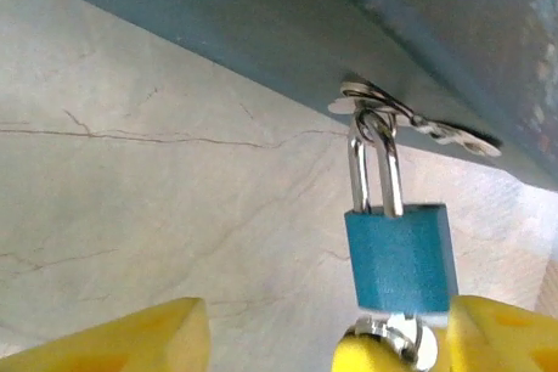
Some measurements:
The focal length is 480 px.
Question: How far must the end effector move forward until its tips are level with the padlock near (400, 255), in cm?
Answer: About 2.1cm.

Question: Compared with the jaws, is the padlock near (400, 255) on the left or the right?
Answer: I'd say right.

